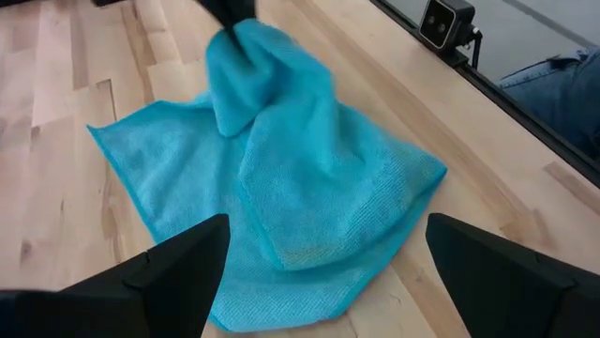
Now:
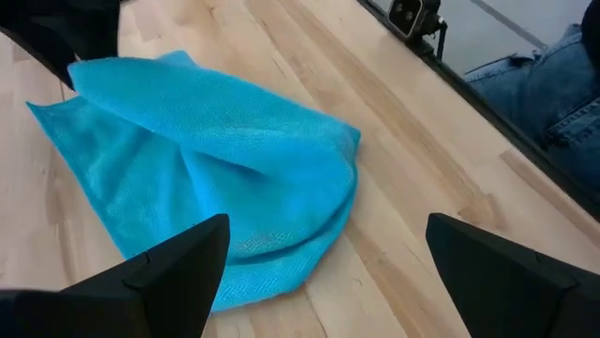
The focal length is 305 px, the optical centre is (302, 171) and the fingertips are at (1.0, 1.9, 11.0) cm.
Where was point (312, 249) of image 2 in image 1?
[354, 277]
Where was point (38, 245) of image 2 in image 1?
[94, 258]
